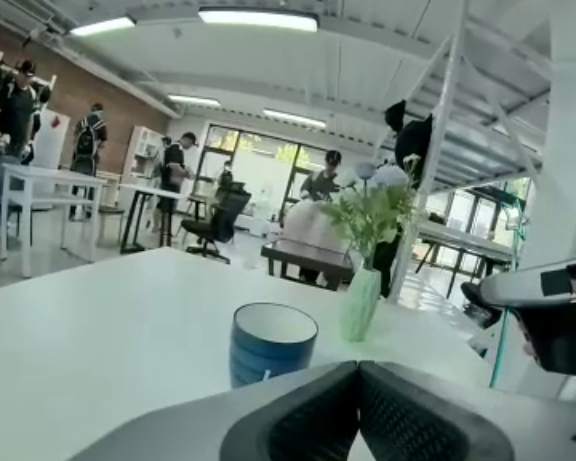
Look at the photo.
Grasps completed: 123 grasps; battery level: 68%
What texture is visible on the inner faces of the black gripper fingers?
The inner faces have a fine, raised grid-like texture.

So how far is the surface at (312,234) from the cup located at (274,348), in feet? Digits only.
7.5

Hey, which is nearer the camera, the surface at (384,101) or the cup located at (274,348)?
cup located at (274,348)

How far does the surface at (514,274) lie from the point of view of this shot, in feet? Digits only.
0.4

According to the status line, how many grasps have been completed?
123 grasps

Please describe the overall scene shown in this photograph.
The photograph shows a bright indoor workspace with white tables, metal shelving and several people standing in the background. In the foreground, a black gripper extends over a white table that holds a cup and a vase of flowers. Long ceiling lights and large windows illuminate the room.

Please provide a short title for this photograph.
Gripper at a Table in a Busy Workspace

